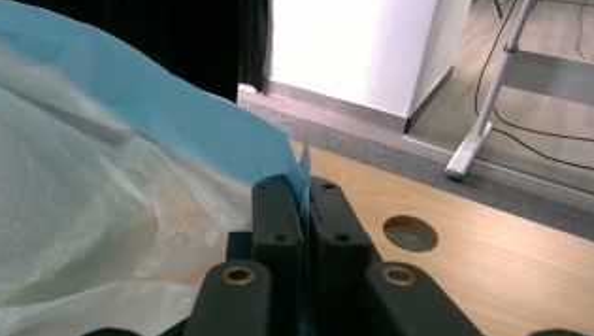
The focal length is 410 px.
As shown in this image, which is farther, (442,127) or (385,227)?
(442,127)

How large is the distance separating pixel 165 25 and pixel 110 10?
0.208 metres

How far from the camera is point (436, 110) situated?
2.043 m

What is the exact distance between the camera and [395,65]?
173.2cm

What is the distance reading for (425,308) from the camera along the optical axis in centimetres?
6.2

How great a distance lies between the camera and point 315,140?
1777mm

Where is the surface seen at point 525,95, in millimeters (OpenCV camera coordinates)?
(1190, -378, 2287)

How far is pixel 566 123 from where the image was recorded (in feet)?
6.679

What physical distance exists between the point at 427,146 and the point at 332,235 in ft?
5.725

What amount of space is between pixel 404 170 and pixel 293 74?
704 mm

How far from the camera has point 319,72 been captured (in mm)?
1882

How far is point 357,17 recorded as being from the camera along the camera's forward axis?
1.694 metres

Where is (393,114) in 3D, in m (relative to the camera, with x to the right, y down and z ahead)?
(0.407, -0.229, 1.822)

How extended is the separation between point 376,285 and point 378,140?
1770mm

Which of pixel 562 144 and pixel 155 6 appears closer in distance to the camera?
pixel 155 6

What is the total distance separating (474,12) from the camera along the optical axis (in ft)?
12.032

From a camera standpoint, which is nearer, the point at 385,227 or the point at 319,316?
the point at 319,316
